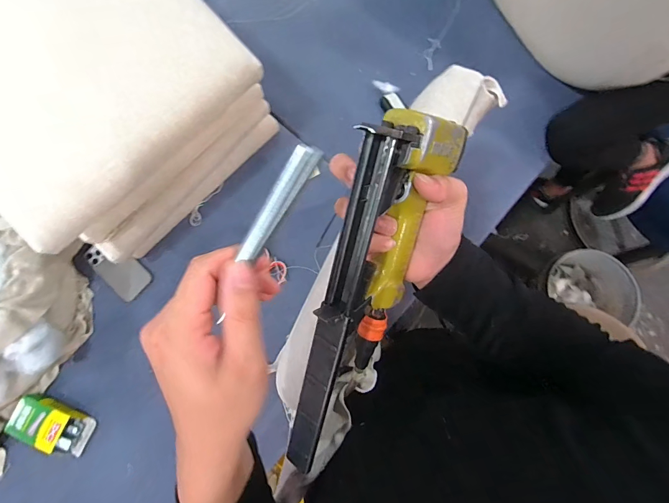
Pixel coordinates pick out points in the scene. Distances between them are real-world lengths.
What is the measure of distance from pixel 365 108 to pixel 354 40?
6.78 inches

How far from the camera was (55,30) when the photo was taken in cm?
53.4

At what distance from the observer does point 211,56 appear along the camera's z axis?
569 mm

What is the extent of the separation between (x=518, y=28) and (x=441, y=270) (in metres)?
0.937

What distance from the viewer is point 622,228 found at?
150.7cm

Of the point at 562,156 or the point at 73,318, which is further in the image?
the point at 562,156

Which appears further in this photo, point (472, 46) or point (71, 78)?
point (472, 46)

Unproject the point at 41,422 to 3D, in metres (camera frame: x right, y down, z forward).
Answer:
(-0.587, 0.342, 0.726)

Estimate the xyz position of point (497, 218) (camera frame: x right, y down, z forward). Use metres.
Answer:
(0.389, -0.078, 0.867)

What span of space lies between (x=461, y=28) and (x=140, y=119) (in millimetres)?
823

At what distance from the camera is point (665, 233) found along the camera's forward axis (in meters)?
1.066

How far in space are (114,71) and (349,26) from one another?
0.589 m

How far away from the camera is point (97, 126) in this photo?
53.3 centimetres

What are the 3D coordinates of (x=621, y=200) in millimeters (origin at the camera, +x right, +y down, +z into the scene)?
(837, -150, 1056)

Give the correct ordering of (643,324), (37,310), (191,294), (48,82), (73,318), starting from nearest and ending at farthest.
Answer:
(191,294) < (48,82) < (37,310) < (73,318) < (643,324)

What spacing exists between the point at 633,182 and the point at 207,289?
1.218 m

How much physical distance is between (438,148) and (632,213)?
114.2 centimetres

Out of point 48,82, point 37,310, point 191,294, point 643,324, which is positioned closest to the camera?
point 191,294

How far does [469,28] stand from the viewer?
940mm

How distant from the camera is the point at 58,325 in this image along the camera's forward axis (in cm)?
77.6

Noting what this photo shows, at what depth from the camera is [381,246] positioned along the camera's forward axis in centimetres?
31.0

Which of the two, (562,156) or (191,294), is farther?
(562,156)

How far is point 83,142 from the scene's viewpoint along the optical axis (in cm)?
52.5
